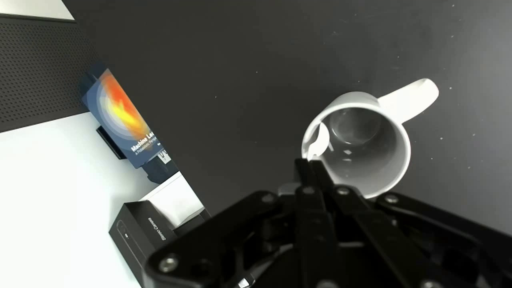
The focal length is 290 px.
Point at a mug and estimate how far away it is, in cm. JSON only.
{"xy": [356, 137], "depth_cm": 35.5}
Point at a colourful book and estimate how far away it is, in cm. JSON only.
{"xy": [105, 99], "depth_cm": 76.6}
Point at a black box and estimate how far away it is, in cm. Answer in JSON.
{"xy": [141, 232], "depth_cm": 69.2}
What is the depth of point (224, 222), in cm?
10.5
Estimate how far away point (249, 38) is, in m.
0.37
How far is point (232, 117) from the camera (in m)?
0.41
